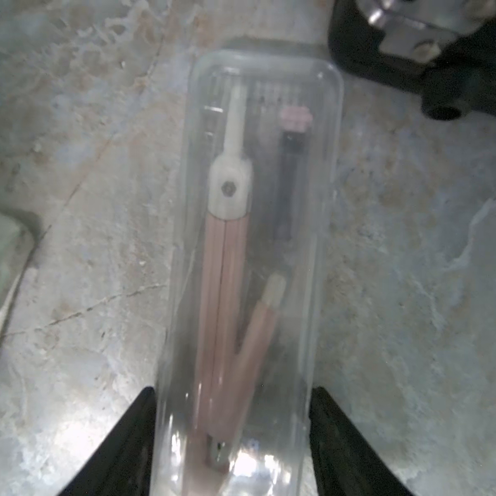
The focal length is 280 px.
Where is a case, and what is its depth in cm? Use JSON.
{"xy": [263, 112], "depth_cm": 9.4}
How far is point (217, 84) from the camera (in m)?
0.094
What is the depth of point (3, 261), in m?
0.097
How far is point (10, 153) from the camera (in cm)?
9.7
